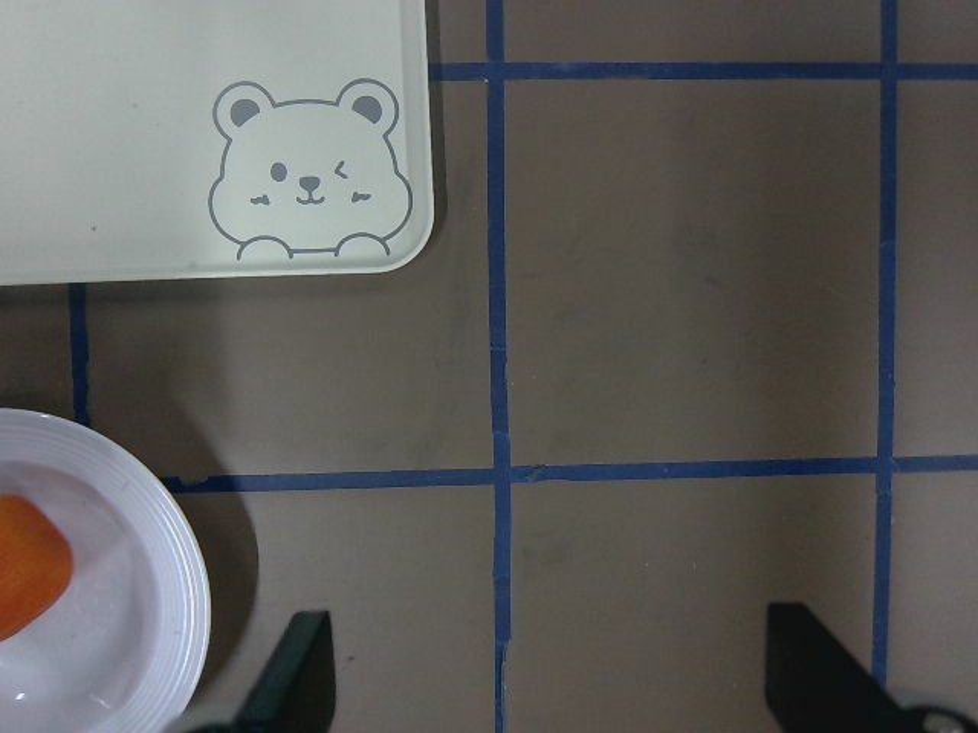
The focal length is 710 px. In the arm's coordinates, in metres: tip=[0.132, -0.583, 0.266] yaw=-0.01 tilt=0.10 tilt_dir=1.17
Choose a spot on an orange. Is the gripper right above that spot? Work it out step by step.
Orange: pixel (35, 550)
Spot straight below the gripper: (498, 463)
Offset right in the picture ≈ -0.245 m
Offset up in the picture ≈ -0.034 m
Picture right, in the arm's axes = (cos(yaw), sin(yaw)) = (cos(-0.01), sin(-0.01)) = (1.000, -0.010)
Picture up, in the arm's axes = (-sin(yaw), cos(yaw)) = (0.010, 1.000)
Move = offset right · picture right + offset up · picture up = -0.245 · (1.000, -0.010) + (-0.034) · (0.010, 1.000) = (-0.245, -0.032) m
New position = tip + move = (0.132, -0.583) + (-0.245, -0.032) = (-0.113, -0.615) m
Distance to move = √((-0.245)² + (-0.032)²) = 0.247 m
Lined up (within 0.02 m)? 0.247 ≥ 0.02, so no
